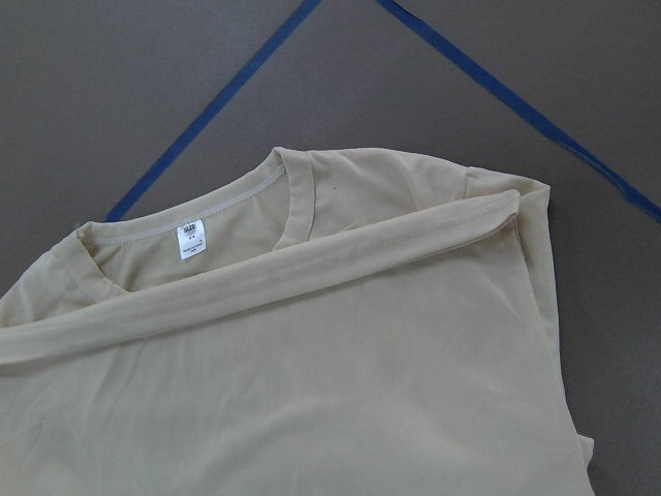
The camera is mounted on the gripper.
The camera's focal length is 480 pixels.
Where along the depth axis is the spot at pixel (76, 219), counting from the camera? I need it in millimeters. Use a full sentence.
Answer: From the lens, the spot at pixel (76, 219) is about 356mm away.
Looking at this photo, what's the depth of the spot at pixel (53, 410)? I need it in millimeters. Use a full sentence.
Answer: The spot at pixel (53, 410) lies at roughly 340mm from the camera.
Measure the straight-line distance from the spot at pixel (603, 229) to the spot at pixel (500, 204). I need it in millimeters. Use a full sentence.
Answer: The vector from the spot at pixel (603, 229) to the spot at pixel (500, 204) has a length of 69mm.
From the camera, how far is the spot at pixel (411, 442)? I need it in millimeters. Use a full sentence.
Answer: The depth of the spot at pixel (411, 442) is 303mm.
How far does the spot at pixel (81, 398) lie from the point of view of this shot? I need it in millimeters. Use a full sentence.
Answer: The distance from the camera to the spot at pixel (81, 398) is 339mm.
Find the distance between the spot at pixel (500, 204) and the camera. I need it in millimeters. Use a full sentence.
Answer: The spot at pixel (500, 204) lies at roughly 300mm from the camera.
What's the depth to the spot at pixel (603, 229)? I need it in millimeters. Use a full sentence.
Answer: The scene depth at the spot at pixel (603, 229) is 304mm.
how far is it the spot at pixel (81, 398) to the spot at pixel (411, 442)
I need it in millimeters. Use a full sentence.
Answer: distance from the spot at pixel (81, 398) to the spot at pixel (411, 442) is roughly 232mm
